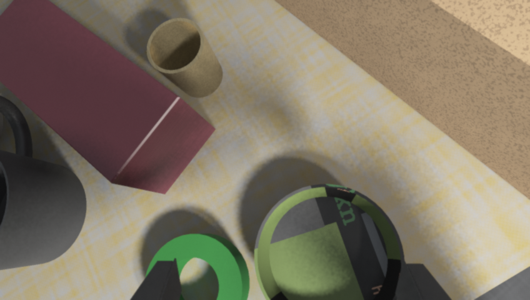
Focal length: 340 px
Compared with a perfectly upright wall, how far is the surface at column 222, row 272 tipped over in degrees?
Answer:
Approx. 90 degrees.
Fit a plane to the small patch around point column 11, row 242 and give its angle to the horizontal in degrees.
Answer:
Approx. 90 degrees.
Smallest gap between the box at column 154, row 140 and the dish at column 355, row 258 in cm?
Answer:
Approx. 6.7 centimeters.
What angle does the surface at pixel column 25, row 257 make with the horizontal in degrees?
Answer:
Approx. 89 degrees.
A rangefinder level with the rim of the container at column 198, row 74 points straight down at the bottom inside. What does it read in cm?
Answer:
Approx. 4.0 centimeters.
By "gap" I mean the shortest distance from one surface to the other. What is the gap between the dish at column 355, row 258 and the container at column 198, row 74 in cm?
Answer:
Approx. 9.1 centimeters.
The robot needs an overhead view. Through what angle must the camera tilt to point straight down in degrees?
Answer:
Approx. 16 degrees.
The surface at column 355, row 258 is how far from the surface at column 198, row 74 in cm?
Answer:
Approx. 14.2 centimeters.
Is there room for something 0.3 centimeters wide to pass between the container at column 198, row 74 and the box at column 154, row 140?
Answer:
Yes.
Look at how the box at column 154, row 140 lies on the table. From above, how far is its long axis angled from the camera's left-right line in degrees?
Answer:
Approx. 38 degrees.
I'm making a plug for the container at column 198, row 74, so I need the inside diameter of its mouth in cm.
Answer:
Approx. 3.2 centimeters.
